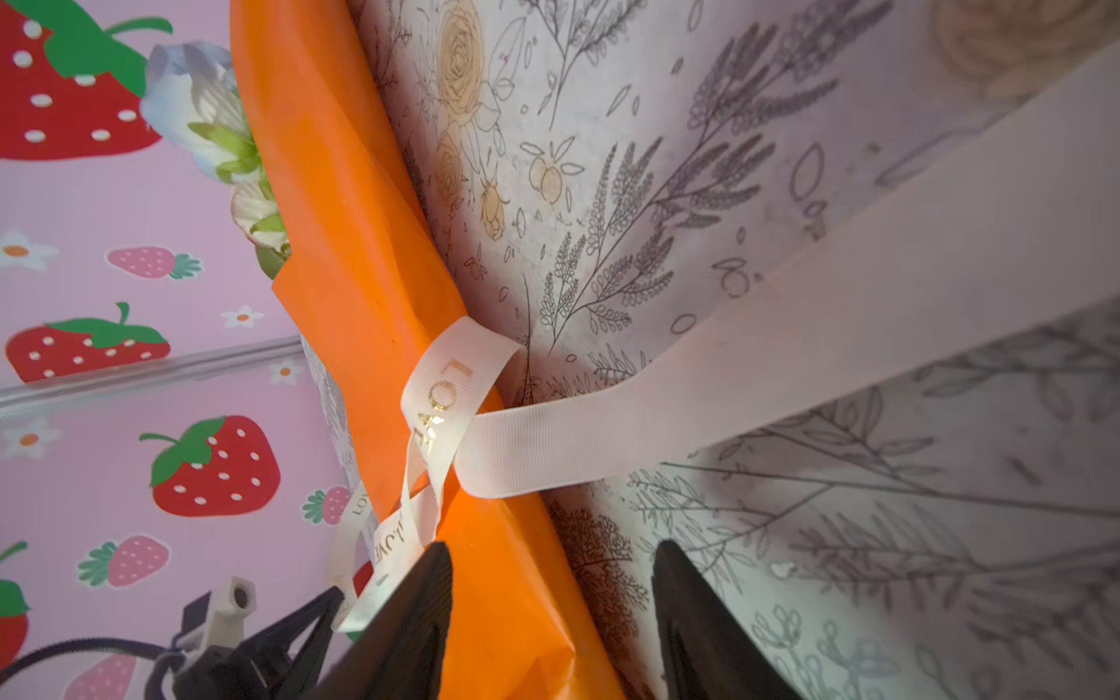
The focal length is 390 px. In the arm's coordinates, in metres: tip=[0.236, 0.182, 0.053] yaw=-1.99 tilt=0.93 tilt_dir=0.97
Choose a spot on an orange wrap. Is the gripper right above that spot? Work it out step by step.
Orange wrap: at (499, 660)
Spot straight below the gripper: (659, 490)
Offset right in the picture ≈ -0.036 m
Offset up in the picture ≈ -0.075 m
Picture right, in the arm's axes = (cos(yaw), sin(yaw)) = (cos(-1.99), sin(-1.99)) = (-0.407, -0.913)
Picture up, in the arm's axes = (-sin(yaw), cos(yaw)) = (0.913, -0.407)
Move = offset right * picture right + offset up * picture up = -0.036 * (-0.407, -0.913) + (-0.075) * (0.913, -0.407) = (-0.054, 0.063) m
New position = tip + move = (0.236, 0.182) + (-0.054, 0.063) = (0.182, 0.245) m
Length of the move = sqrt((-0.054)^2 + 0.063^2) = 0.083 m
Lined up (within 0.02 m)? 0.083 >= 0.02, so no
